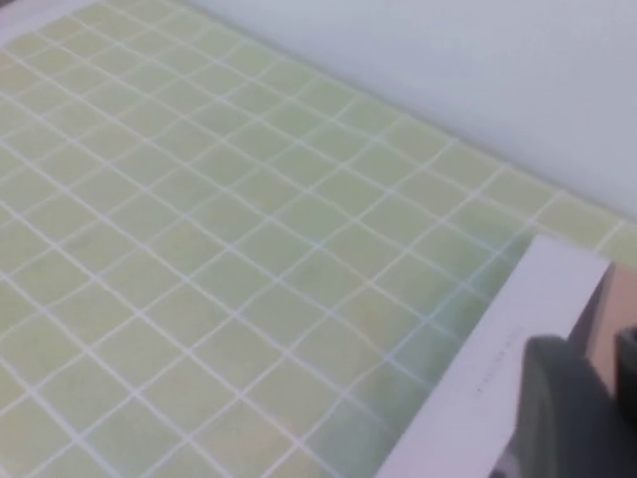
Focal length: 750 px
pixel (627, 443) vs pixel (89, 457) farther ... Pixel (89, 457).
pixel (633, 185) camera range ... 50.4 centimeters.
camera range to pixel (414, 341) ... 46.0 centimeters.
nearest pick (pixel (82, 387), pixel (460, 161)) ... Pixel (82, 387).
